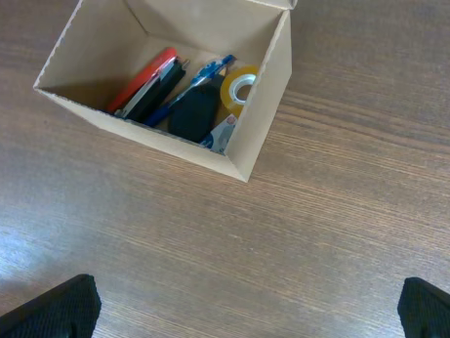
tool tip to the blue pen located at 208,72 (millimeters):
304
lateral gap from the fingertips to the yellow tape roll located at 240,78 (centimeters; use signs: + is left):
1.2
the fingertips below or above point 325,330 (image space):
above
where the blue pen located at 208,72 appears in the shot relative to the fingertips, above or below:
above
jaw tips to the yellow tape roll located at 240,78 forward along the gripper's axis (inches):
11.1
